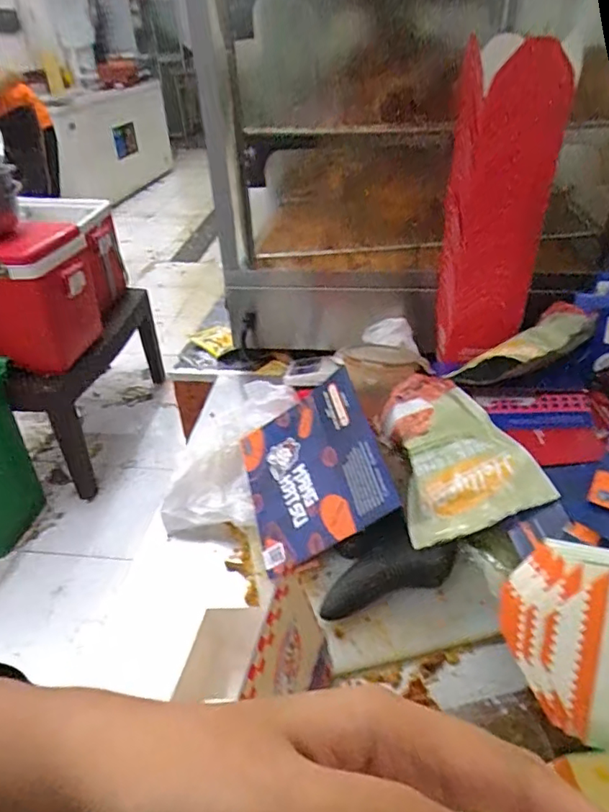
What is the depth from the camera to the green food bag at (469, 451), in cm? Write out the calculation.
Edge pixels: (416, 374), (477, 533)
True span parallel to the image plane: about 17.7 cm
Span in pixels = sqrt((477 - 416)^2 + (533 - 374)^2) = 170 px
Focal length: about 520 px
Depth = focal length * true span / span in pixels = 520 * 17.7 / 170 = 54.1 cm
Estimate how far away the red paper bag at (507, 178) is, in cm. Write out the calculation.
Edge pixels: (520, 35), (474, 358)
True span parallel to the image plane: about 39.7 cm
Span in pixels = sqrt((520 - 474)^2 + (358 - 35)^2) = 326 px
Depth = focal length * true span / span in pixels = 520 * 39.7 / 326 = 63.3 cm
